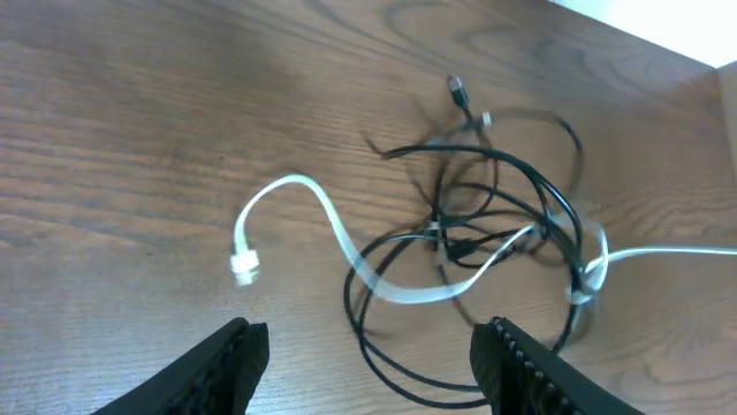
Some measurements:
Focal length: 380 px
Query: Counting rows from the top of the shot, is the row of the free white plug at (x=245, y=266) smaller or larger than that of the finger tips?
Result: smaller
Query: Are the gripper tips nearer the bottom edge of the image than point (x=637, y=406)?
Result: no
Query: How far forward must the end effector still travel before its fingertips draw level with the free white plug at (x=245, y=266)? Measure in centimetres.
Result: 18.3cm
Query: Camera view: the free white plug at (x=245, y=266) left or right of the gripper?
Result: left
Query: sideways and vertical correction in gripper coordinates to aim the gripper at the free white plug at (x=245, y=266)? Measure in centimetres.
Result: left 10.2cm, then down 10.6cm
